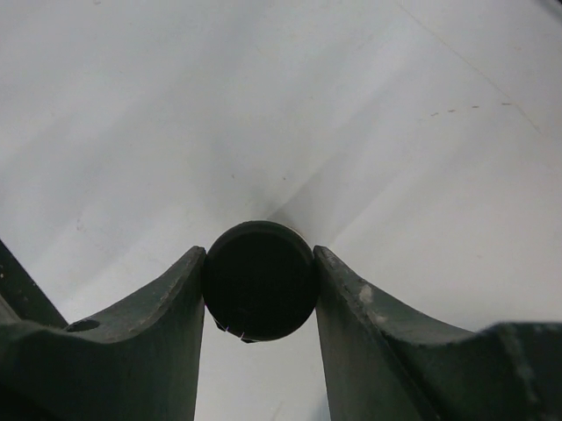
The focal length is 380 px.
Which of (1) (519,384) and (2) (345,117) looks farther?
(2) (345,117)

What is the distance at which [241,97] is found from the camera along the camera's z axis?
0.248 meters

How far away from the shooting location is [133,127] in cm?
24.6

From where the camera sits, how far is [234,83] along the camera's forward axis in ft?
0.815

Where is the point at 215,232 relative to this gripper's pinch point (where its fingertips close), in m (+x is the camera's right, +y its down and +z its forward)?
(-0.034, -0.003, 0.093)

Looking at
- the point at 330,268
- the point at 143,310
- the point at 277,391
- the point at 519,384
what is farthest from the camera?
the point at 277,391

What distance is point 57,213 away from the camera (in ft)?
0.793

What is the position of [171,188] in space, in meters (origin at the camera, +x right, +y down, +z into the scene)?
(-0.072, -0.015, 0.244)

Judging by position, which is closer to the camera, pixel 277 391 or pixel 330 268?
pixel 330 268

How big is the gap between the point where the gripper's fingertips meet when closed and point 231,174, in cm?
10.7

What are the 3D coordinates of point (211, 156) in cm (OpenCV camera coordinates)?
(-4.6, -3.5, 24.5)

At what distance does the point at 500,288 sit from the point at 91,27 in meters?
0.319

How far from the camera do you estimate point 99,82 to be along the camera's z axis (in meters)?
0.248

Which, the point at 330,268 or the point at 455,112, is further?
the point at 455,112

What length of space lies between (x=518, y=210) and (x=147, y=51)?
0.263 metres

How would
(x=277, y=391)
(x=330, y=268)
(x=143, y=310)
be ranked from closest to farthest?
(x=143, y=310) < (x=330, y=268) < (x=277, y=391)

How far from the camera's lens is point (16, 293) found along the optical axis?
0.242 meters

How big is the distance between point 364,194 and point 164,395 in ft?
0.620

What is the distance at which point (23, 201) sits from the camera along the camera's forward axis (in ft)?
0.794

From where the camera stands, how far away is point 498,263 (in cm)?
24.2

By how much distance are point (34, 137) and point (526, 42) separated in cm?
33.1

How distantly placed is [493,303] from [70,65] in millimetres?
317

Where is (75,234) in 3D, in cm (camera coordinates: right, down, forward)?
(-13.5, 1.6, 24.1)

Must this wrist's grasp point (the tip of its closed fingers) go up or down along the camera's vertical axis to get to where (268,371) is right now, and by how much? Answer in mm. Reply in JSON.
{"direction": "down", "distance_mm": 84}

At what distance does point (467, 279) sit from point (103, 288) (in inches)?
9.15

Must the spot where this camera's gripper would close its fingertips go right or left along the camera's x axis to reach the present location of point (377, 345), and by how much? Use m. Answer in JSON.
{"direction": "right", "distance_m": 0.025}

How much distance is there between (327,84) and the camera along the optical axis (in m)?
0.249
